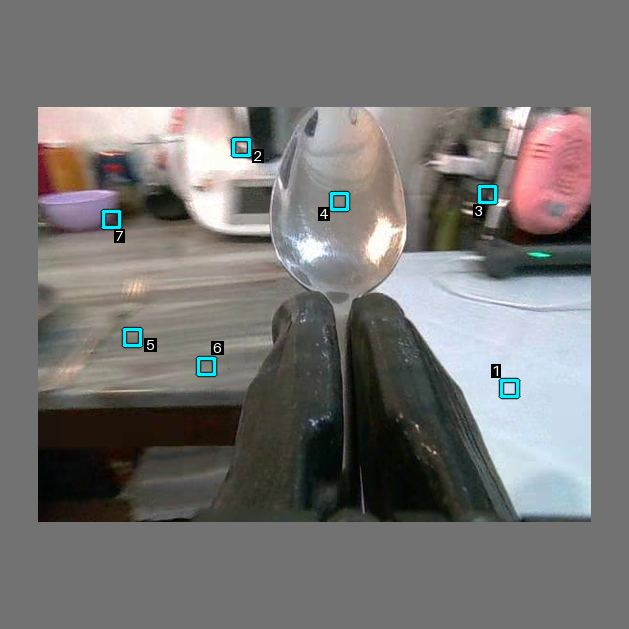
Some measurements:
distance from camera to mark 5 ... 35.3cm
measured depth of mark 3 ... 56.2cm
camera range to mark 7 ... 76.5cm
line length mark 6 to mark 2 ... 46.2cm
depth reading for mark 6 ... 31.1cm
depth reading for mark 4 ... 11.6cm
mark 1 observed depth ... 27.9cm
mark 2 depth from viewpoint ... 64.2cm
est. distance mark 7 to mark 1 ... 77.0cm
